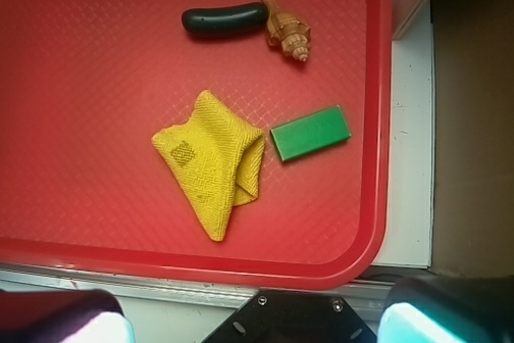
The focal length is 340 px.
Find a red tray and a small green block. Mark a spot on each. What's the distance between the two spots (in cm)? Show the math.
Red tray: pixel (56, 93), depth ≈ 30.1 cm
Small green block: pixel (311, 132), depth ≈ 28.1 cm
Offset across the image ≈ 23.2 cm
Depth offset = 30.1 − 28.1 = 2.0 cm
Distance = √(offset across the image² + depth offset²) = √(23.2² + 2.0²) = 23.3 cm
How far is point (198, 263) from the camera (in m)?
0.282
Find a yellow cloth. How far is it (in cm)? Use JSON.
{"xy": [210, 156], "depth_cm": 27.1}
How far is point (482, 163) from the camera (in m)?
0.226
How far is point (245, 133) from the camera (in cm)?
26.4
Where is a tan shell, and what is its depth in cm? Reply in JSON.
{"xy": [287, 33], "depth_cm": 28.0}
